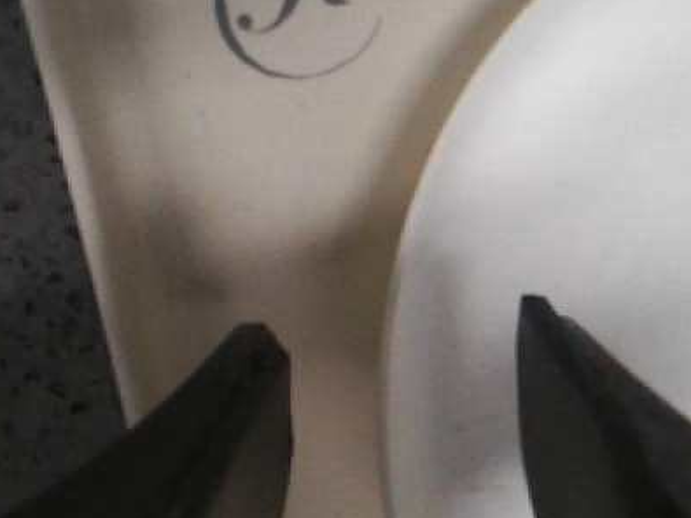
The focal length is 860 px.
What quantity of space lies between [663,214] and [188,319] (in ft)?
0.294

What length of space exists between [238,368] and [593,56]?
0.284ft

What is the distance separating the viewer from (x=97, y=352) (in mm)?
144

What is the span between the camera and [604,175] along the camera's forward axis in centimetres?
15.8

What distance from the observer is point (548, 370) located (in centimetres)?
11.3

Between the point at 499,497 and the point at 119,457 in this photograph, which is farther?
the point at 499,497

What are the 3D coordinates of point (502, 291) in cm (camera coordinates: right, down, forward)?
(2.8, 0.6, 15.4)

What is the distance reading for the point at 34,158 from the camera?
0.464ft

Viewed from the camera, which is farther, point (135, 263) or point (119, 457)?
point (135, 263)

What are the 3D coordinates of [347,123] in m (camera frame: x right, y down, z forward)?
(0.000, -0.024, 0.150)

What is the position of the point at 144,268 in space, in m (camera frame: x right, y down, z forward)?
(-0.032, 0.001, 0.142)

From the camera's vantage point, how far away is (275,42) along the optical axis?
0.148 m

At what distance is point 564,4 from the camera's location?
0.136 meters

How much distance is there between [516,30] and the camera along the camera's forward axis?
133mm

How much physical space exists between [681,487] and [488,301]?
7.8cm

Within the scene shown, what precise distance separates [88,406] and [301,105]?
0.060 metres

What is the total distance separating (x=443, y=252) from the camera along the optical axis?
5.88 inches

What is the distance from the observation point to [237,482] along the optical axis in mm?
96

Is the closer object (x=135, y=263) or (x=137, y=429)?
(x=137, y=429)
